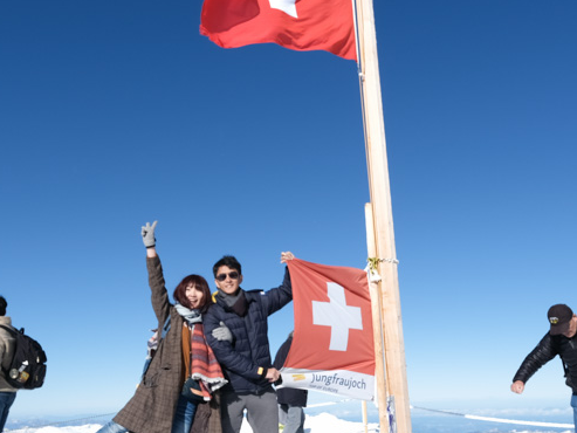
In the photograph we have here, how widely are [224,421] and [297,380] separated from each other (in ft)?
9.11

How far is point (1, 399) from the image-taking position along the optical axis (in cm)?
567

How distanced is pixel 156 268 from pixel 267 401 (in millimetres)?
1342

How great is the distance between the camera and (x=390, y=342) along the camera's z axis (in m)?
6.38

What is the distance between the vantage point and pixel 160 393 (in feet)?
15.6

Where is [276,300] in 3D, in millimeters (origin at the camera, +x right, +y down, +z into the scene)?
(-127, 704, 5299)

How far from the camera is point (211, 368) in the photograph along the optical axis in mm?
4706

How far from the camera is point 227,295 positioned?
5.02 meters

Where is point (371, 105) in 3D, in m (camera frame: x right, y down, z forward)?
(0.84, -1.17, 6.95)

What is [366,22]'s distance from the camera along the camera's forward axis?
7.16 meters

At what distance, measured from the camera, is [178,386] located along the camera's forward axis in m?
4.75

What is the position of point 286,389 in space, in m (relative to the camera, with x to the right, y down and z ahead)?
(-0.08, 2.31, 8.43)

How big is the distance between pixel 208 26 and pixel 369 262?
3.76 m

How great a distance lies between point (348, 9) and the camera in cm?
751

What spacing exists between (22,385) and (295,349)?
10.1 feet

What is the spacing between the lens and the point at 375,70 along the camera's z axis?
702 centimetres
